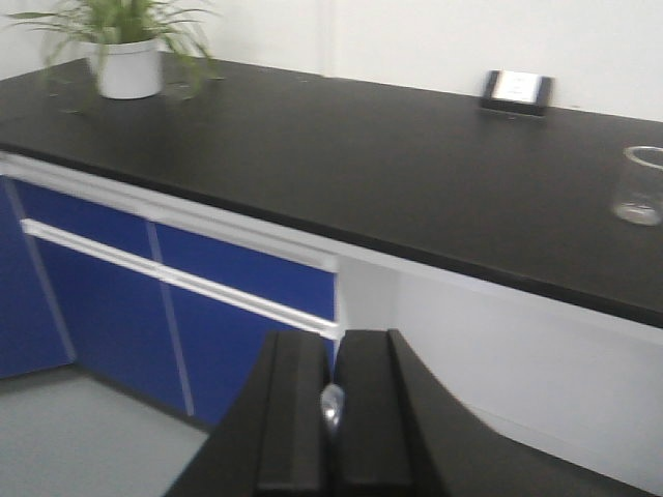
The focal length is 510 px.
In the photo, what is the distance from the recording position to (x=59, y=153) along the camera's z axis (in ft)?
3.11

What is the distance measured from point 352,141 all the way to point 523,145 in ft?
1.08

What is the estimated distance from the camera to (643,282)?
2.045 feet

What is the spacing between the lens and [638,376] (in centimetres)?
107.2

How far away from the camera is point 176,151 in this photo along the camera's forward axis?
0.96 metres

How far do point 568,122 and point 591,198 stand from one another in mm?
355

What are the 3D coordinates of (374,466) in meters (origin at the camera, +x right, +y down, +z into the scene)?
(0.006, 0.035, 0.077)

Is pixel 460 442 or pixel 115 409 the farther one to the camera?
pixel 115 409

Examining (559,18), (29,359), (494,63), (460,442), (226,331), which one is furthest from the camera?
(29,359)

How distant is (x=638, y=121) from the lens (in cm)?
110.8

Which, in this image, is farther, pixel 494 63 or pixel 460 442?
pixel 494 63

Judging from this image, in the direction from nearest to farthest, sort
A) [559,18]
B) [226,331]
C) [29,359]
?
[226,331] < [559,18] < [29,359]

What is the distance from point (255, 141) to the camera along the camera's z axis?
3.293 ft

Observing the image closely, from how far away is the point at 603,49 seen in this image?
1109mm

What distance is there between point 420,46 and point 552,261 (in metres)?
0.79

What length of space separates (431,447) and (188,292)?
3.180 ft

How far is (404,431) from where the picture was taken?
8.4 cm

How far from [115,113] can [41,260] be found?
1.257 ft

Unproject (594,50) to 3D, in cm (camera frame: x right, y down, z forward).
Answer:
(56.7, -39.4, 111.8)

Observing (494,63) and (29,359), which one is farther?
(29,359)

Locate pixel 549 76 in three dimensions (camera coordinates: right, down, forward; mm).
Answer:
(497, -357, 1180)

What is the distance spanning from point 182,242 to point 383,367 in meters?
0.88

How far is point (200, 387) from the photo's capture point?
115.4 cm
